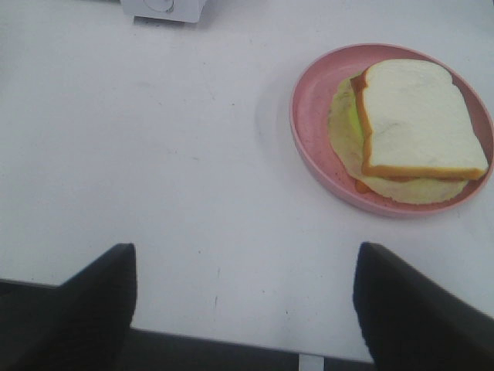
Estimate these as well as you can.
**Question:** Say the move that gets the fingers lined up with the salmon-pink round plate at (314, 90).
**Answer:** Pointing the fingers straight at the salmon-pink round plate at (314, 90) calls for a shift of 3.3 inches right and 0.1 inches up.

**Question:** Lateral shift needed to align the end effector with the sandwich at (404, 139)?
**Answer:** The left-right offset of the sandwich at (404, 139) with respect to the end effector is 5.9 inches right.

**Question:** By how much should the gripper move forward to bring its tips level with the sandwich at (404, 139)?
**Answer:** The forward distance from the fingertips along the gripper's pointing direction to the sandwich at (404, 139) is 9.5 inches.

